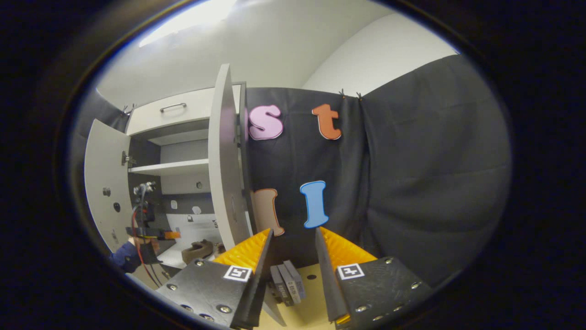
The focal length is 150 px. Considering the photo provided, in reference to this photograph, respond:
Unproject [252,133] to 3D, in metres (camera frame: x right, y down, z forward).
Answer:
(-0.199, -0.194, 0.679)

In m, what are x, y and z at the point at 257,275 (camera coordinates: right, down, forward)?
(-0.022, 0.074, 0.065)

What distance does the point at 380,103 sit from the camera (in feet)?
2.459

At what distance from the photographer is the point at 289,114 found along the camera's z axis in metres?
0.777

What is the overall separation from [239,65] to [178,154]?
1780 mm

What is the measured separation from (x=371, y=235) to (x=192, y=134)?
3.929 feet

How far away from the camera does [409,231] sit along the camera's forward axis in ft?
1.771

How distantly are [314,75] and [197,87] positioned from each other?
2157 mm

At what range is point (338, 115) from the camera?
2.805 feet

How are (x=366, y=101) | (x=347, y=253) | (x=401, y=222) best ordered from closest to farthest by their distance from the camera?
1. (x=347, y=253)
2. (x=401, y=222)
3. (x=366, y=101)

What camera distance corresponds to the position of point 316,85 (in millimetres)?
1859

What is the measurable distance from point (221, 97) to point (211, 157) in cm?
9.7

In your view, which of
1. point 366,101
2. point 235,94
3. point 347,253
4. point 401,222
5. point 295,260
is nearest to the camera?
point 347,253

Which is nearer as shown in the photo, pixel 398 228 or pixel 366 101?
pixel 398 228

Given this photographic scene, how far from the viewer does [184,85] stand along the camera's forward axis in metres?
1.348

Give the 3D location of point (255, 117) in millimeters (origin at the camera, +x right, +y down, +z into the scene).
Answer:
(-195, -301, 702)

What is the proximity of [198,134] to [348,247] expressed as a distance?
2.133 feet

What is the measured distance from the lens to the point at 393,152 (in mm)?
685

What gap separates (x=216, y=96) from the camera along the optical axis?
6.33 inches

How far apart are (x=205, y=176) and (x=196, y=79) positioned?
6.181 ft

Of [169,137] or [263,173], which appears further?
[263,173]

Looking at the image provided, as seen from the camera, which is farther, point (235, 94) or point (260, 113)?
point (260, 113)

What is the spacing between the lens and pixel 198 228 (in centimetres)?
55.9
